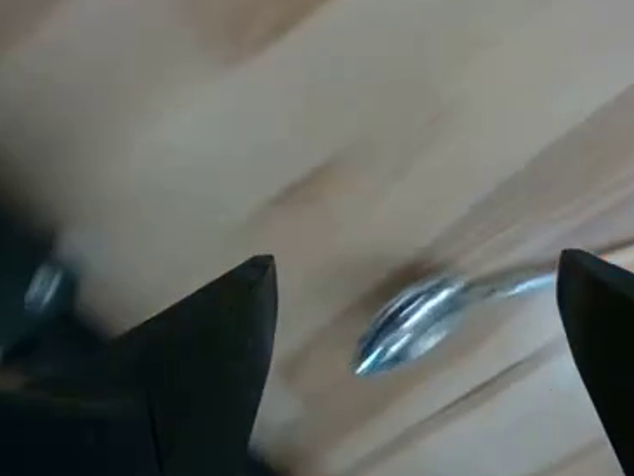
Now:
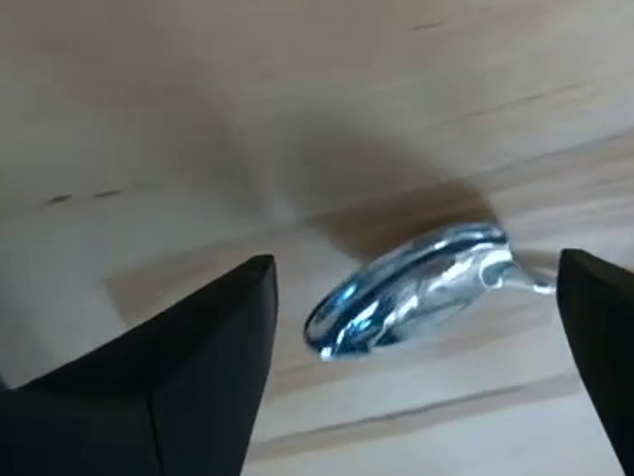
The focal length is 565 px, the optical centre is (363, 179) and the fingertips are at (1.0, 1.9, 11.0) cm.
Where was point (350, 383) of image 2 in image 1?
[392, 403]
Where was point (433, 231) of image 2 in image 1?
[402, 292]
